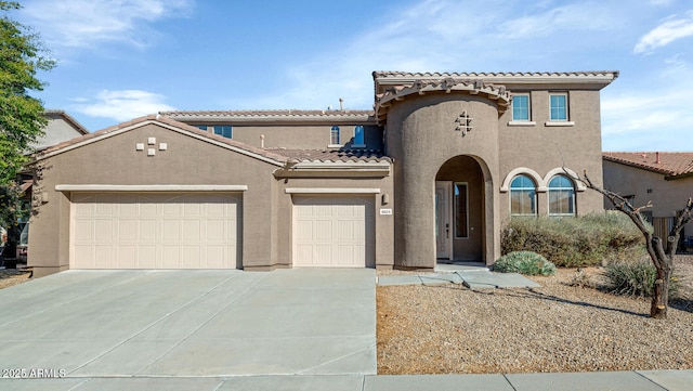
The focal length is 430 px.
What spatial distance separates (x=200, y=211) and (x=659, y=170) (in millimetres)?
20650

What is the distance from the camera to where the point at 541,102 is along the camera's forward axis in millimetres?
15312

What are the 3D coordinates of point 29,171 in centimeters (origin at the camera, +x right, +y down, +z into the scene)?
(-890, -67, 1204)

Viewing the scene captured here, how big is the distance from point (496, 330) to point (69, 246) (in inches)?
460

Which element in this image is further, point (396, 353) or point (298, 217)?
point (298, 217)

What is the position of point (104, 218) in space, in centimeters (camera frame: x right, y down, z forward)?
(-700, 66, 1239)

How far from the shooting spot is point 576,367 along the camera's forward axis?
5398mm

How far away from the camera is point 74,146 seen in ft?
39.7

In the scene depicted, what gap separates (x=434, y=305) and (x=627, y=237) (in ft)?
28.0

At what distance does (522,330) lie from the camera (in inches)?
264

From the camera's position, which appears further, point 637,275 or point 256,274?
point 256,274

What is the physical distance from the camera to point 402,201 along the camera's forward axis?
41.4 ft

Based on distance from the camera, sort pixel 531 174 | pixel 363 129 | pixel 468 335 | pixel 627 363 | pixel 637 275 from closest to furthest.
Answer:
pixel 627 363 → pixel 468 335 → pixel 637 275 → pixel 531 174 → pixel 363 129

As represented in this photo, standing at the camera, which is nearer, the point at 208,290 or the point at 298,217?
the point at 208,290

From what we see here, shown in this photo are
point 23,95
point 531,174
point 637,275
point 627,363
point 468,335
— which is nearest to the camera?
point 627,363

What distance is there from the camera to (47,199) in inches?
470

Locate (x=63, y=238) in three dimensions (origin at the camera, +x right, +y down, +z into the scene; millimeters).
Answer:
(-7981, 1221, 12078)

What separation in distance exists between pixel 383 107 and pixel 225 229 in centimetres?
608

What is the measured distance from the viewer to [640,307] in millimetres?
7957

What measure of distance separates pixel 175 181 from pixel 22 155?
3836 mm

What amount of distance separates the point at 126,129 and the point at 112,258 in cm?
372

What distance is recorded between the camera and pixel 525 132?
15.2 m

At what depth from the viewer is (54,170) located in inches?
478
